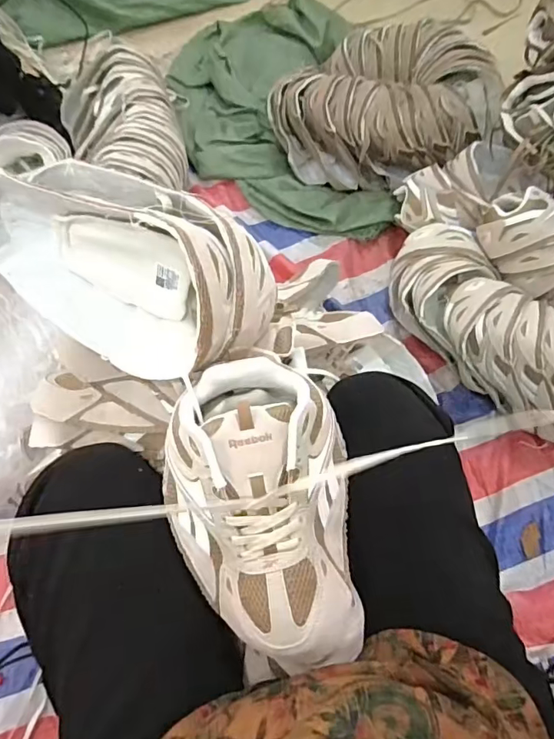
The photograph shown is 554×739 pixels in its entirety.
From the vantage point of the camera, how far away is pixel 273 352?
19.37 inches

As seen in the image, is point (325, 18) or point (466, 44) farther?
point (325, 18)

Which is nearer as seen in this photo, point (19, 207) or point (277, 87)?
point (19, 207)

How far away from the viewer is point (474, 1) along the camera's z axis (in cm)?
136.2

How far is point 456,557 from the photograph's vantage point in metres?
0.45

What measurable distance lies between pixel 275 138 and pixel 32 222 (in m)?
0.75

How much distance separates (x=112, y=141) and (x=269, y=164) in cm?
31.0

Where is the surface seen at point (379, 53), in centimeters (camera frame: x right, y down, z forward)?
(22.0, -67.6, 103.2)

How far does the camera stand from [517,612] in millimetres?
748

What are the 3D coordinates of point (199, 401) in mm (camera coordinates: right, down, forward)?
(-66, 27, 414)

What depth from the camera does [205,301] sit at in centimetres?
36.6

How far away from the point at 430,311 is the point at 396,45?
602mm

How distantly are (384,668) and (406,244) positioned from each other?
2.432ft

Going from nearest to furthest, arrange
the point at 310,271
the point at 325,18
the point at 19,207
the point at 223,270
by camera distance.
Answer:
the point at 223,270 < the point at 19,207 < the point at 310,271 < the point at 325,18

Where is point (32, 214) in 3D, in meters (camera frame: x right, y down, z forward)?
(-0.218, -0.139, 0.434)

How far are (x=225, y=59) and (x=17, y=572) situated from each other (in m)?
1.14

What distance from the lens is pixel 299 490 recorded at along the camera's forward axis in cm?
38.4

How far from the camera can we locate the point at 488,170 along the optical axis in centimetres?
98.1

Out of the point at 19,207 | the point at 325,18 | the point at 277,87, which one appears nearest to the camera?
the point at 19,207

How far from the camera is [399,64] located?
1024 mm

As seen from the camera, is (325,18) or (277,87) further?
(325,18)

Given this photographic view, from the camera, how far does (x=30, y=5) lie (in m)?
1.19

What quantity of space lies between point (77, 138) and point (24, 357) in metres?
0.55
